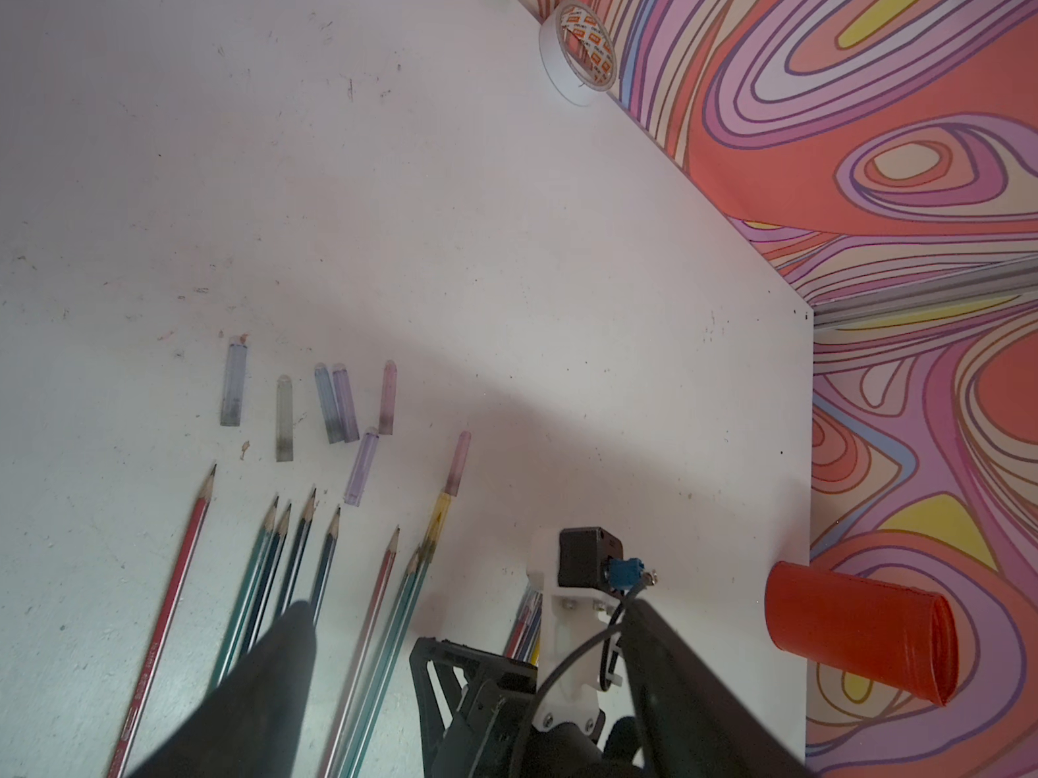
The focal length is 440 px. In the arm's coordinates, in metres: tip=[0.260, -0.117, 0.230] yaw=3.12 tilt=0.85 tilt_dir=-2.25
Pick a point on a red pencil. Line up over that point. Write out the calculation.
Red pencil: pixel (203, 496)
Going straight down, the gripper lands at: (266, 516)
Offset right in the picture ~ -0.034 m
Offset up in the picture ~ 0.012 m
Picture right, in the arm's axes = (cos(yaw), sin(yaw)) = (cos(3.12), sin(3.12)) = (-1.000, 0.022)
Picture up, in the arm's axes = (-sin(yaw), cos(yaw)) = (-0.022, -1.000)
Move = offset right * picture right + offset up * picture up = -0.034 * (-1.000, 0.022) + 0.012 * (-0.022, -1.000) = (0.034, -0.013) m
New position = tip + move = (0.260, -0.117) + (0.034, -0.013) = (0.294, -0.130) m
Distance to move = sqrt(0.034**2 + (-0.013)**2) = 0.036 m
Lined up before moving (within 0.02 m)? 0.036 >= 0.02, so no
